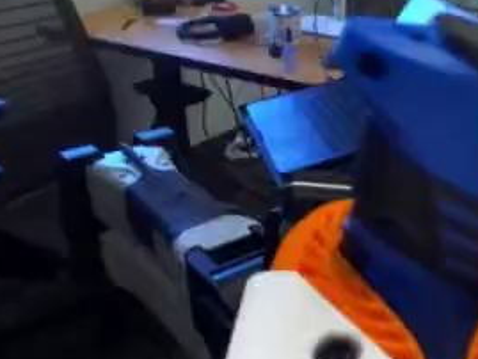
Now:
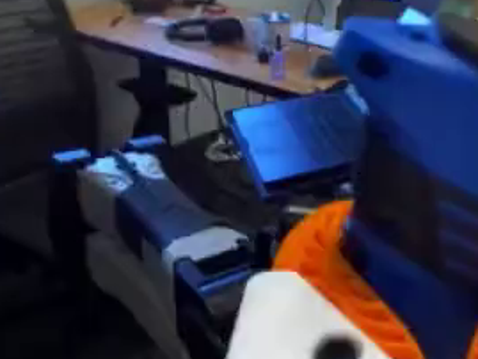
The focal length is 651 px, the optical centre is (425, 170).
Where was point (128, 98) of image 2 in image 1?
[144, 100]
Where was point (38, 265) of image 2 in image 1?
[64, 270]
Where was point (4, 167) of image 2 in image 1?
[26, 176]
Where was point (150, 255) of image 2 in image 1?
[162, 247]
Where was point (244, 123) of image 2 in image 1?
[258, 116]
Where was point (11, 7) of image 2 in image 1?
[23, 16]
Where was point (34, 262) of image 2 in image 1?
[61, 267]
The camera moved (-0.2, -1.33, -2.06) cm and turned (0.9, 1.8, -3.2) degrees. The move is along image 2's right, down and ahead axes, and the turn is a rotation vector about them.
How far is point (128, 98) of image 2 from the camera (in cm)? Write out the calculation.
In image 1: (144, 100)
Lens distortion: small
With the camera's turn undone = (144, 100) rotated by (-0.9, -1.8, 3.2) degrees = (124, 93)
Shift in y = 93 - 98 = -5 px, too small to triangulate
Depth ≈ 227.7 cm
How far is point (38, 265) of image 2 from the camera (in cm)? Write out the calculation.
In image 1: (64, 270)
Lens distortion: small
With the camera's turn undone = (64, 270) rotated by (-0.9, -1.8, 3.2) degrees = (30, 261)
Shift in x = 30 - 38 = -8 px, too small to triangulate
Depth ≈ 153.8 cm
